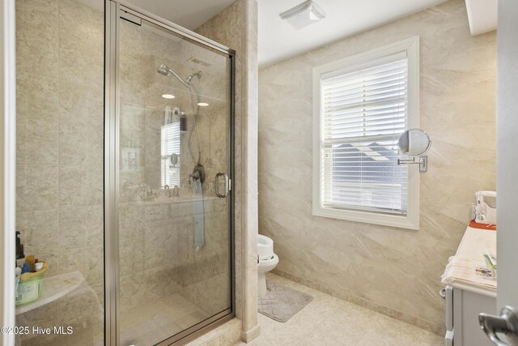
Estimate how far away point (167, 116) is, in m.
1.62
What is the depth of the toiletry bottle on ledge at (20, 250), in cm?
137.7
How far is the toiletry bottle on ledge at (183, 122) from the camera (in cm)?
169.8
